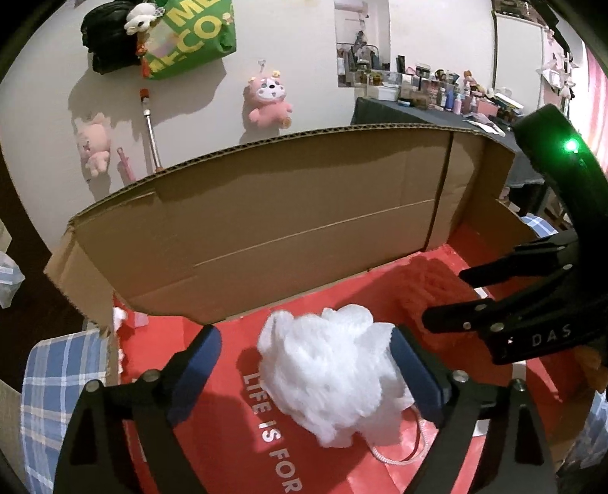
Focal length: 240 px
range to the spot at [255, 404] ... 141 millimetres.
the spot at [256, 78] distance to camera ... 761 millimetres.
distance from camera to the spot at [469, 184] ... 197 millimetres.
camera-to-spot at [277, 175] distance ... 131 millimetres.
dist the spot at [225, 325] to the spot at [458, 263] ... 251 millimetres.
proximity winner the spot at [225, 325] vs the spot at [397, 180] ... The spot at [397, 180].
